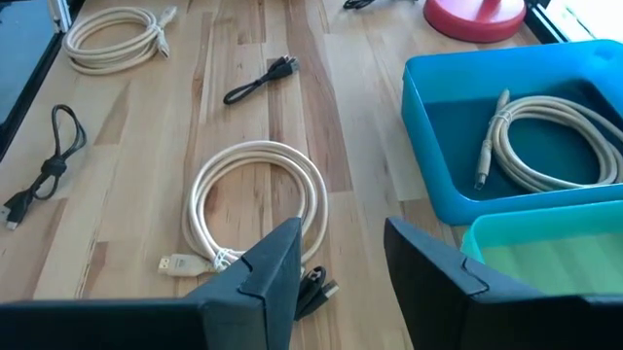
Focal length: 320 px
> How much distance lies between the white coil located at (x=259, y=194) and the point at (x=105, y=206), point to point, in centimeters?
16.6 cm
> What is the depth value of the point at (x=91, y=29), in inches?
19.7 in, roughly.
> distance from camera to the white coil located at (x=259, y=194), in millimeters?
Looks like 341 mm.
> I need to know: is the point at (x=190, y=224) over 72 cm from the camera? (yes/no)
No.
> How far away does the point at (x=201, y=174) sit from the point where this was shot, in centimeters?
Roughly 32.8 cm from the viewpoint.
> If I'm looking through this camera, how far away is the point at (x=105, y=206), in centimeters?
I'd estimate 33.6 cm.
